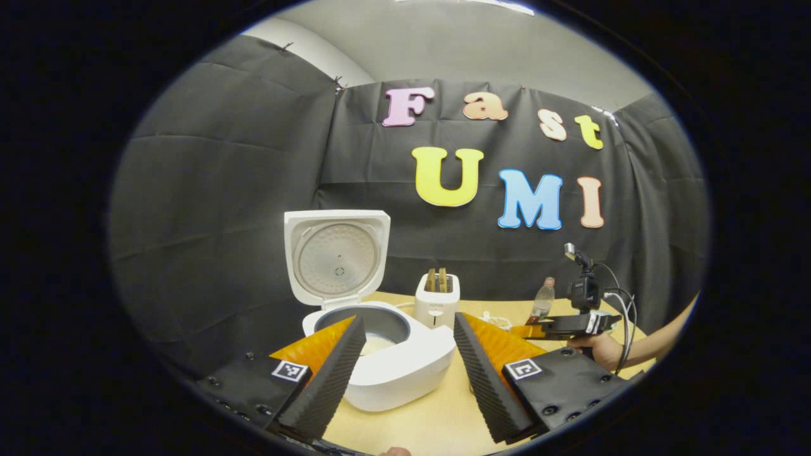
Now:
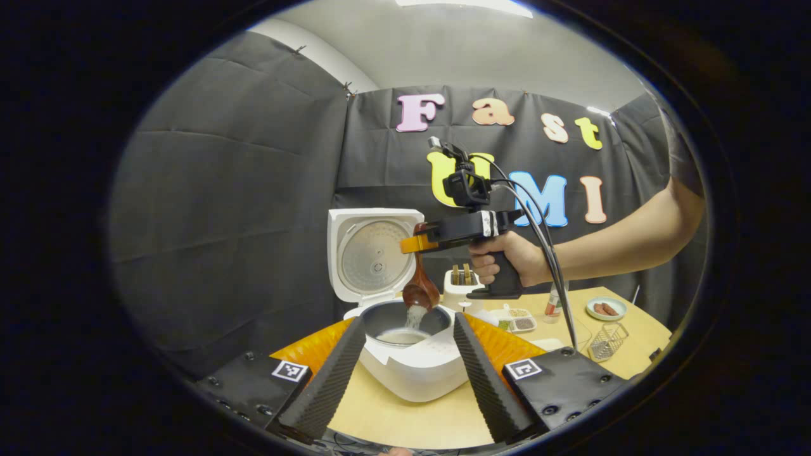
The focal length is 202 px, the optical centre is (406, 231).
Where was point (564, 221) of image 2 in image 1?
[557, 225]
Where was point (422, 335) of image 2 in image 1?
[387, 342]
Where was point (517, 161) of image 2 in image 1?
[509, 158]
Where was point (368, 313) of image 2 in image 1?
[327, 317]
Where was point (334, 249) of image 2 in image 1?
[290, 253]
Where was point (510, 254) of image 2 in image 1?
moved
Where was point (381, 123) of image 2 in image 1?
[368, 117]
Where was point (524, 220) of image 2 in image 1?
[514, 222]
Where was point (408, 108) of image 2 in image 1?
[396, 102]
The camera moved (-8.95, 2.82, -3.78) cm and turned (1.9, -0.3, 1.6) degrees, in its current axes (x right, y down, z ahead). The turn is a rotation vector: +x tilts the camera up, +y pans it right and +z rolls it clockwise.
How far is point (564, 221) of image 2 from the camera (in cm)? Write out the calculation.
Same point in image 1: (557, 225)
Lens distortion: too large to triangulate
Estimated depth: about 89.0 cm
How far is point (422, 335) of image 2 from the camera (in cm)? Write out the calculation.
Same point in image 1: (387, 342)
Lens distortion: too large to triangulate
Estimated depth: about 51.7 cm
